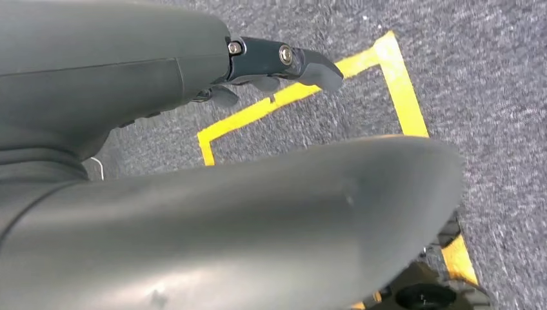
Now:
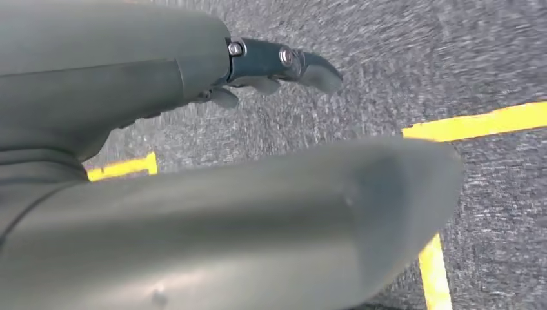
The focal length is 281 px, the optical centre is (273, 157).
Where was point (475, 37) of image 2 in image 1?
out of view
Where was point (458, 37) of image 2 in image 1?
out of view
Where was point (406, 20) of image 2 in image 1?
out of view
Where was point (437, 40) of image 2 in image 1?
out of view
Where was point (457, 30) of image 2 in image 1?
out of view
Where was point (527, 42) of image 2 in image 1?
out of view
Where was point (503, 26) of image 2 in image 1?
out of view
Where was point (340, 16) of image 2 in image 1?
out of view
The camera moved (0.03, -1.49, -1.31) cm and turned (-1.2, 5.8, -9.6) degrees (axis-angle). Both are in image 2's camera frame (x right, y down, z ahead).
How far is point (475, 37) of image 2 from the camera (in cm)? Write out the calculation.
Match in image 1: out of view, so can't triangulate
Estimated depth ≈ 24.5 cm
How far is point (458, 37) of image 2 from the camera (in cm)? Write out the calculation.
Match in image 1: out of view, so can't triangulate
Estimated depth ≈ 25.1 cm
